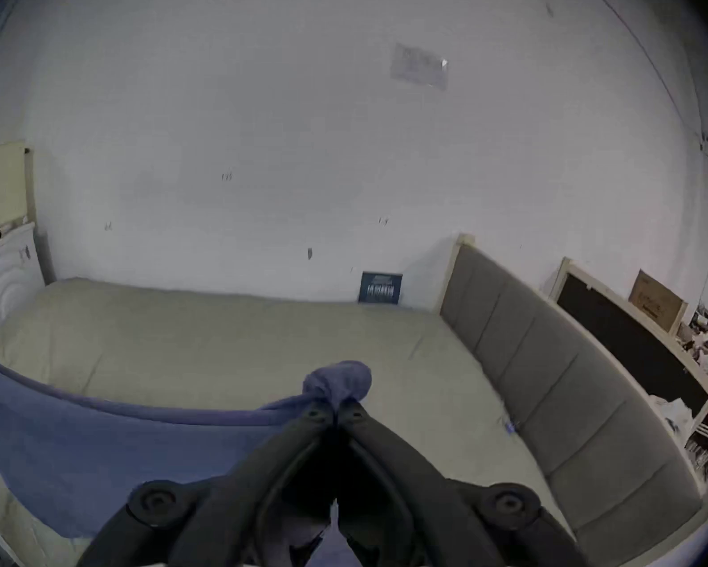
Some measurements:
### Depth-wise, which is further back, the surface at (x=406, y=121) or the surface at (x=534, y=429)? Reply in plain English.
Probably the surface at (x=406, y=121).

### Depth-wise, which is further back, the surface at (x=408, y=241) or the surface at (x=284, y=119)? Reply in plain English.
Probably the surface at (x=408, y=241).

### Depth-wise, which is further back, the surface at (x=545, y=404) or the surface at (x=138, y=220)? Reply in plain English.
Probably the surface at (x=138, y=220).

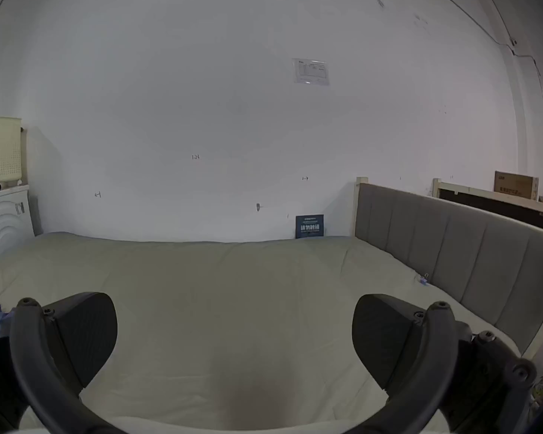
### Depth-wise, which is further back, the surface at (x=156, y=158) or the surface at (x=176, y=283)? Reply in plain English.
Probably the surface at (x=156, y=158).

